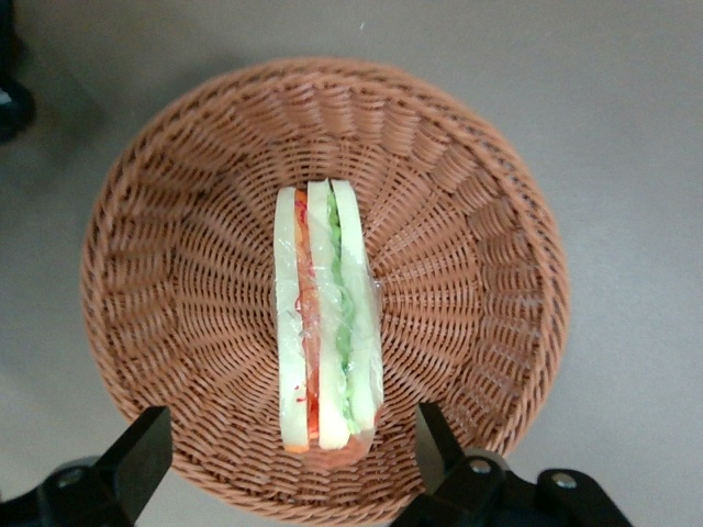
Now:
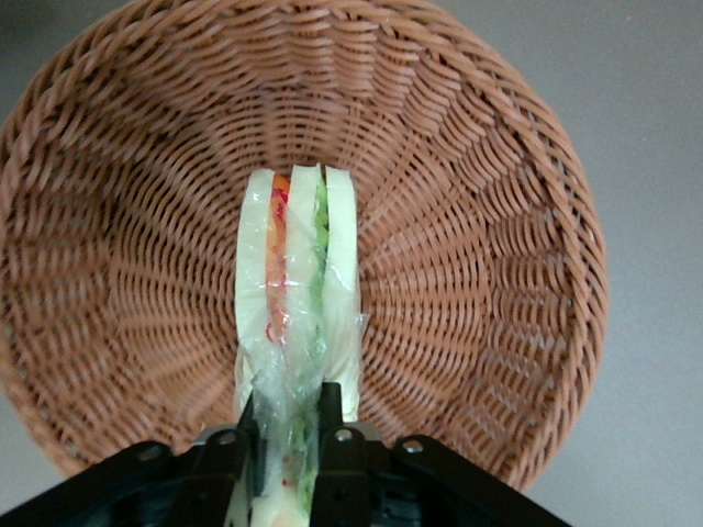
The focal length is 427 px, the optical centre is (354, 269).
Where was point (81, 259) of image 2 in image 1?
[155, 298]
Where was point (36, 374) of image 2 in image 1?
[138, 391]
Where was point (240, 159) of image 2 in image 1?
[262, 201]
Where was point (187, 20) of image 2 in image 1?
[210, 111]
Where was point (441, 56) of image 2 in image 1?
[399, 100]
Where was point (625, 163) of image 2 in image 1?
[570, 146]
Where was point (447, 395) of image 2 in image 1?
[460, 360]
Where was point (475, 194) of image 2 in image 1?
[451, 195]
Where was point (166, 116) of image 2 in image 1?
[202, 179]
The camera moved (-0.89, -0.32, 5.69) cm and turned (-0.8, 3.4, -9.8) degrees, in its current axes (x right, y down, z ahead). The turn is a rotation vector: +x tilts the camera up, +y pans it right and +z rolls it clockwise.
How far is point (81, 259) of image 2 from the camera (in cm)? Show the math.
Match in image 1: (155, 298)
Lens distortion: small
Corrected for the turn = (155, 298) rotated by (0.8, -3.4, 9.8) degrees = (122, 255)
Shift in x = 122 - 81 = 41 px
Pixels from centre = 122 - 354 = -232 px
Depth = (focal length * move right - pixels from centre * move ahead) / shift = (427 * (-0.89) - (-232) * 5.69) / 41 = (-380.03 - (-1320.08)) / 41 = 940.05 / 41 = 22.9 cm
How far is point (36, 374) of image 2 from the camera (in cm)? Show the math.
Match in image 1: (138, 391)
Lens distortion: small
Corrected for the turn = (138, 391) rotated by (0.8, -3.4, 9.8) degrees = (88, 347)
Shift in x = 88 - 36 = 52 px
Pixels from centre = 88 - 354 = -266 px
Depth = (focal length * move right - pixels from centre * move ahead) / shift = (427 * (-0.89) - (-266) * 5.69) / 52 = (-380.03 - (-1513.54)) / 52 = 1133.51 / 52 = 21.8 cm
